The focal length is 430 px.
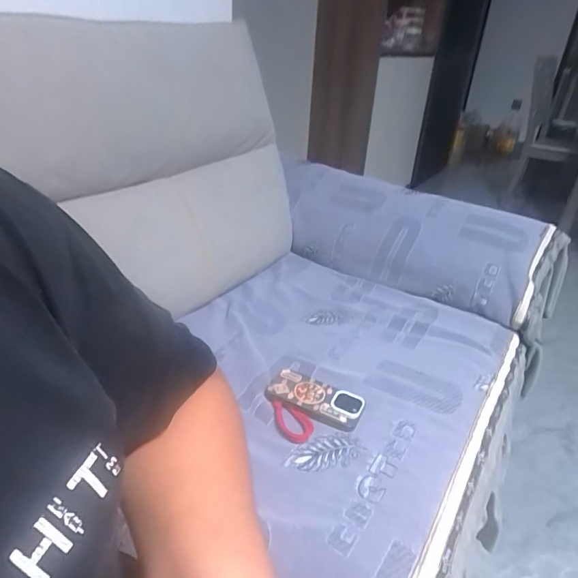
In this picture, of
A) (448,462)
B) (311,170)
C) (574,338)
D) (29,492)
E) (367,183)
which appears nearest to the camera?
(29,492)

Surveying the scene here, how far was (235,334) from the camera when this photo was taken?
813mm

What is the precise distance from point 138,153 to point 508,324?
2.563 feet

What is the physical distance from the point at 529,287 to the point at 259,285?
0.566 metres

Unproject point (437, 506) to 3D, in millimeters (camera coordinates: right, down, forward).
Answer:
(184, 270, 534)

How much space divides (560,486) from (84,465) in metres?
1.249

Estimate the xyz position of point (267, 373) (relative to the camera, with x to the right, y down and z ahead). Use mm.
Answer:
(-36, 141, 718)

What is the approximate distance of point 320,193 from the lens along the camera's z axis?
119.4cm

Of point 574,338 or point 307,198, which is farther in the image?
point 574,338

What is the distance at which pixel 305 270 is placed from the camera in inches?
42.21

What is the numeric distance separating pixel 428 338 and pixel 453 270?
191 mm

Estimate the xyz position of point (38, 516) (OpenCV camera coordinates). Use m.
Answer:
(-0.088, 0.080, 0.152)

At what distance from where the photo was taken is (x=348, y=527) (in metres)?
0.510

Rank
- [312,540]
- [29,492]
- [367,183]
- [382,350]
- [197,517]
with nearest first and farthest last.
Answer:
[29,492], [197,517], [312,540], [382,350], [367,183]

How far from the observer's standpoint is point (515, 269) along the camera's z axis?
0.889 m

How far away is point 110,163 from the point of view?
0.722m

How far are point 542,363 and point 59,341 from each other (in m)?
1.535

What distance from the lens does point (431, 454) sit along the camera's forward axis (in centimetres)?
59.9

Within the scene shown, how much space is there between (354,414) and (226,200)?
0.535 m

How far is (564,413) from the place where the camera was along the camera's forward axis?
1250 mm

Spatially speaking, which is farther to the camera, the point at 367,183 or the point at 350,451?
the point at 367,183

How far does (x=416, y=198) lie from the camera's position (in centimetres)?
106.5

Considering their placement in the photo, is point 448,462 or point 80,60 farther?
point 80,60
